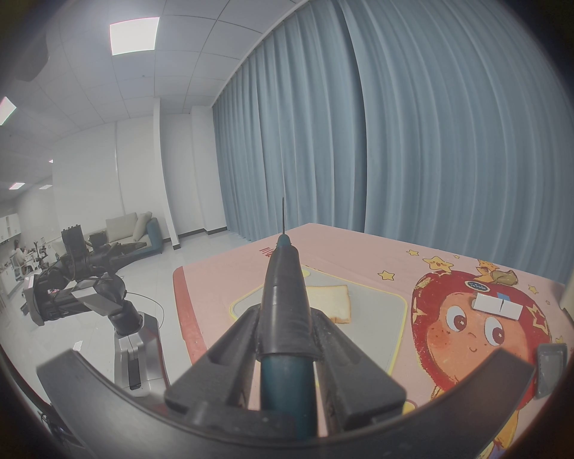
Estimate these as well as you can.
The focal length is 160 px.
> Check whether the distance from the camera to the spot at pixel (247, 124) exceeds 0.8 m. True or false?
True
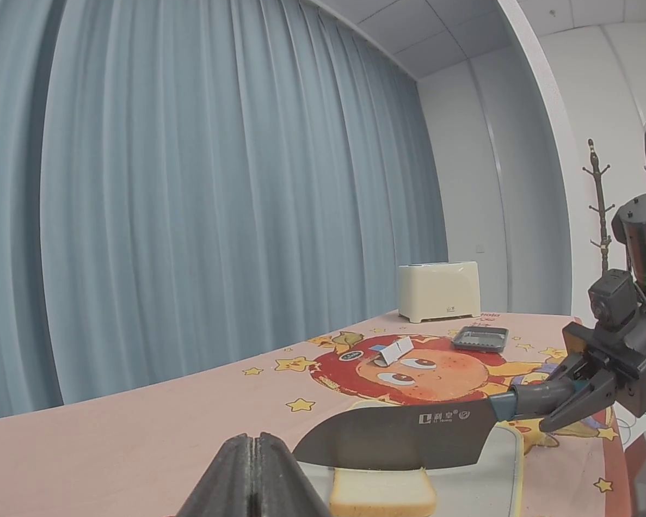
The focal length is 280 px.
> Check whether the distance from the camera to the spot at pixel (454, 240) exceeds 2 m. True or false?
True
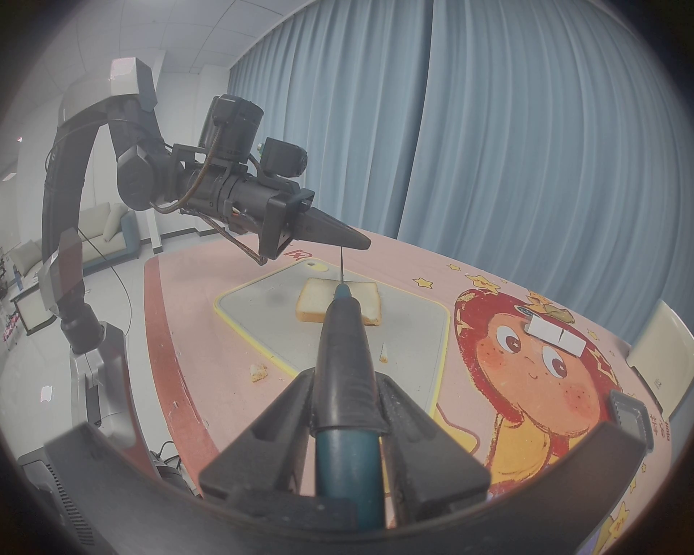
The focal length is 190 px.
> Check whether the distance from the camera to the spot at pixel (260, 136) exceeds 4 m. True or false?
False
